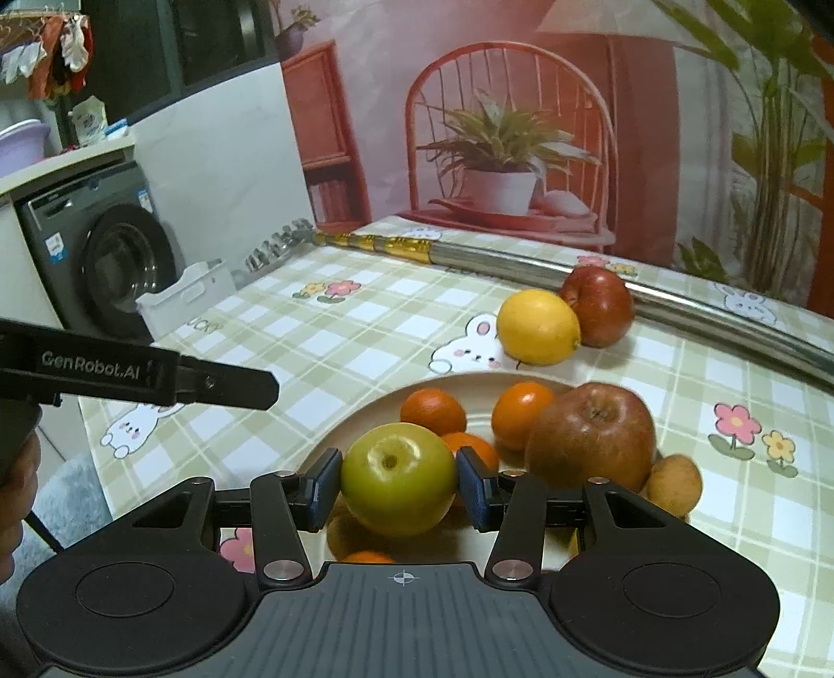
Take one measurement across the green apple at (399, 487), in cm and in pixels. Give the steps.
Real size ~ 4.2 cm
Opposite edges: (399, 422), (399, 539)
Size in the image = 539 - 422 = 117 px
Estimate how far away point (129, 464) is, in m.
0.255
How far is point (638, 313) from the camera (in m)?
0.305
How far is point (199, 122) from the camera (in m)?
1.089
